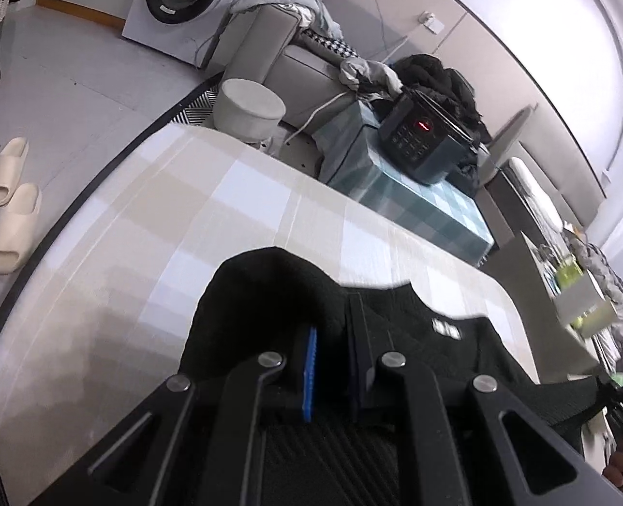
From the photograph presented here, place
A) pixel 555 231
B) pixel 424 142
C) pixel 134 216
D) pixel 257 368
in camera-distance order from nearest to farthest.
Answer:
pixel 257 368, pixel 134 216, pixel 424 142, pixel 555 231

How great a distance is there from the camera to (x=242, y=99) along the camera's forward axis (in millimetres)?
1157

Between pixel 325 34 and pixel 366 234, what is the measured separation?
5.694 feet

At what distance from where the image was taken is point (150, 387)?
0.570ft

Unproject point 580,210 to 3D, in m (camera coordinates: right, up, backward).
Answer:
(3.271, 0.424, -2.492)

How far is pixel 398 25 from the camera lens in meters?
1.798

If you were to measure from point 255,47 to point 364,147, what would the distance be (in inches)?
39.57

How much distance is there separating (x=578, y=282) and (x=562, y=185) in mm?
2833

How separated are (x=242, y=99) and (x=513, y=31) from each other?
8.095ft

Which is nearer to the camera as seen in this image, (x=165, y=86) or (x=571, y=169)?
(x=165, y=86)

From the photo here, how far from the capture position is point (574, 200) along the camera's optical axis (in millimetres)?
2441

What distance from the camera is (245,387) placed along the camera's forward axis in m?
0.071

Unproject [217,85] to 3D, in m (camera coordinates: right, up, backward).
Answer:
(-0.596, 1.000, -1.543)

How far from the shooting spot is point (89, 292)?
0.183 m

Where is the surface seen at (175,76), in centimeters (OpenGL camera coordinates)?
(-87.6, 106.3, -146.9)

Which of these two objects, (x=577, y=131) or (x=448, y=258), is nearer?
(x=448, y=258)

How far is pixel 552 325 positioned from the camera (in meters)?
0.603

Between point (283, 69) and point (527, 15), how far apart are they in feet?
7.621

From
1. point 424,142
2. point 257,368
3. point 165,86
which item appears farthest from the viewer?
point 165,86

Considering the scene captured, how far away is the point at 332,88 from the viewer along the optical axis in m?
1.470

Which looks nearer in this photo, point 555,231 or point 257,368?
point 257,368

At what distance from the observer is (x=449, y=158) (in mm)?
917

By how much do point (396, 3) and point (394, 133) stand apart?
69.28 inches
